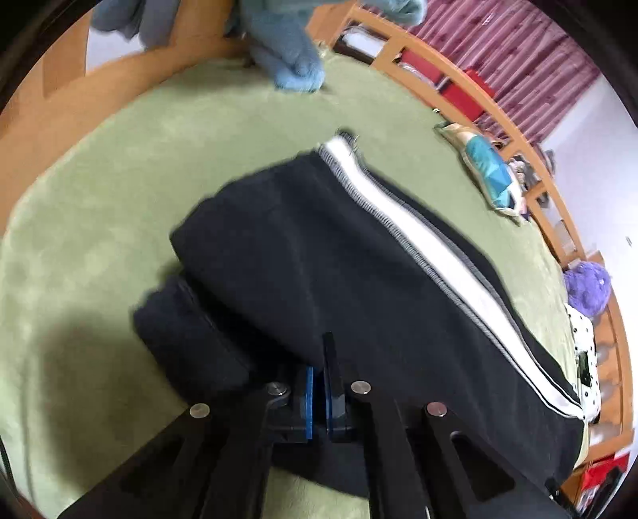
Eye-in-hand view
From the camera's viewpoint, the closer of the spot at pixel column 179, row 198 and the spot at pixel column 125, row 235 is the spot at pixel column 125, row 235.
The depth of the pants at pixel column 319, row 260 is 16.1 centimetres.
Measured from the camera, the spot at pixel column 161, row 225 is 13.0 centimetres away.
